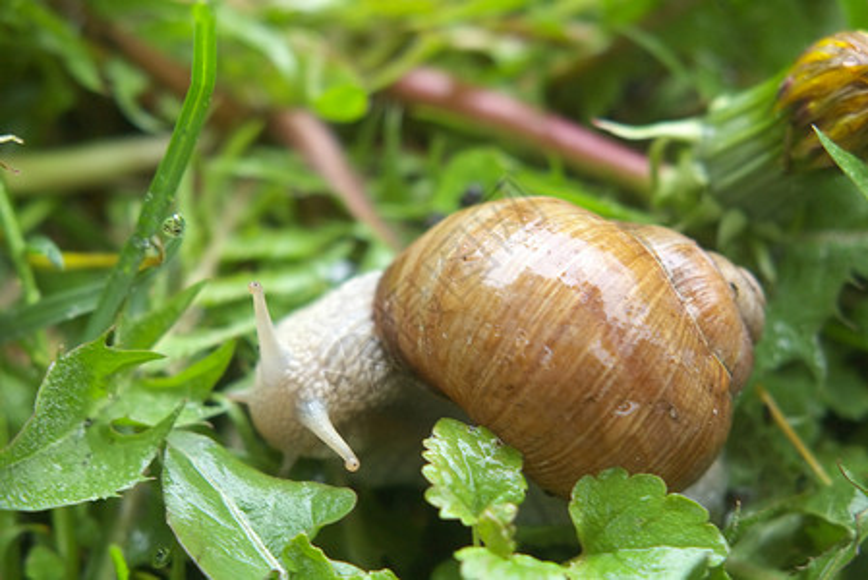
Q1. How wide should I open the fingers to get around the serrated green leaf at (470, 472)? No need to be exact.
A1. approximately 0.01 meters

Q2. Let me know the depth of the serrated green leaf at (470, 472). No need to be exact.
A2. approximately 0.13 meters

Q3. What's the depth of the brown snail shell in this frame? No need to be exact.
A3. approximately 0.13 meters

